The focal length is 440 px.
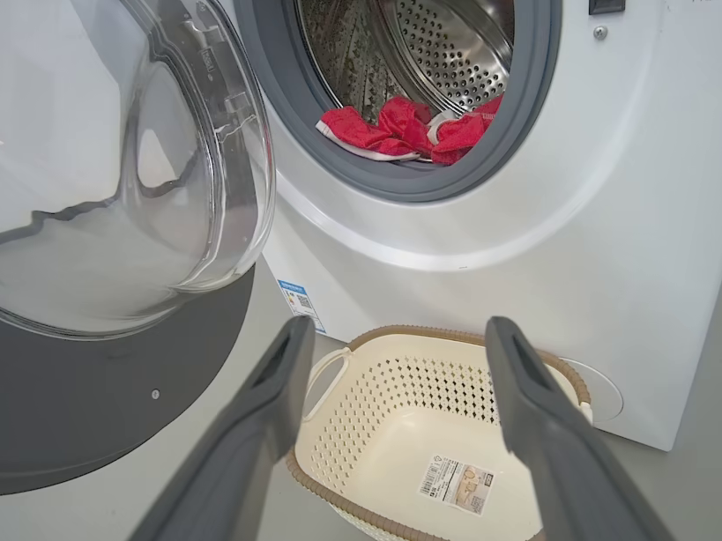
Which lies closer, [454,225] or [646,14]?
[646,14]

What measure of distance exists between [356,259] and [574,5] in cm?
35.4

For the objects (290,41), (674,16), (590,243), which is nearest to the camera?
(674,16)

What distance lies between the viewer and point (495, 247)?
419 mm

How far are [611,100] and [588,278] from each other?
0.15m

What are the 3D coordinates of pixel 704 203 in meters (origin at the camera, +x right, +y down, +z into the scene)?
(0.231, -0.045, 0.274)

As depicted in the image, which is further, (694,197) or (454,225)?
(454,225)

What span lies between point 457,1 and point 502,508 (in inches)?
26.08

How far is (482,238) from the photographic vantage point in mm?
427

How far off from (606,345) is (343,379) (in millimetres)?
287

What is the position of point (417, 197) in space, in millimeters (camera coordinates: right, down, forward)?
(59, -75, 449)

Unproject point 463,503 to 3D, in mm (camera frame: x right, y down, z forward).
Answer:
(112, 257, 475)

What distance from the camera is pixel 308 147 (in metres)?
0.50

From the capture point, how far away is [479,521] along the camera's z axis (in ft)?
1.50

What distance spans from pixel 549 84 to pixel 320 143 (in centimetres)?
26.3

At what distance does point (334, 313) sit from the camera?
676 millimetres

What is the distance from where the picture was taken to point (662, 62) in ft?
0.80

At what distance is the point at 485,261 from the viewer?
0.43 meters

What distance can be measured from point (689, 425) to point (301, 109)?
572 millimetres

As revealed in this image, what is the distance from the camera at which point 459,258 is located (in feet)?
1.49

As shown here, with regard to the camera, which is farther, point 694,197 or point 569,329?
point 569,329

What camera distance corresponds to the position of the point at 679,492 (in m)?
0.42

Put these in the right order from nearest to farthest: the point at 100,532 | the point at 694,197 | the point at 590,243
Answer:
1. the point at 694,197
2. the point at 590,243
3. the point at 100,532
